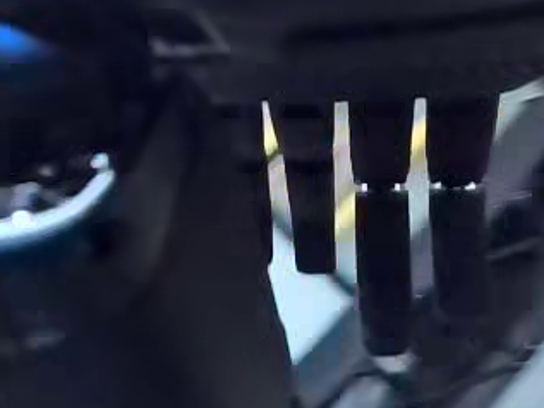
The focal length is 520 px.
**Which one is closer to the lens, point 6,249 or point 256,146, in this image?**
Point 6,249

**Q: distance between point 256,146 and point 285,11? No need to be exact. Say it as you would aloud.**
Eight centimetres

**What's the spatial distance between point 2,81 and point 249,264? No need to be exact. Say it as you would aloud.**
Three centimetres

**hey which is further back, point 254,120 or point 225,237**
Point 254,120

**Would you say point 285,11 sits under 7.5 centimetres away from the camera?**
Yes

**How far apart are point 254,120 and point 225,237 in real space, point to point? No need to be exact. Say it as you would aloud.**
Seven centimetres

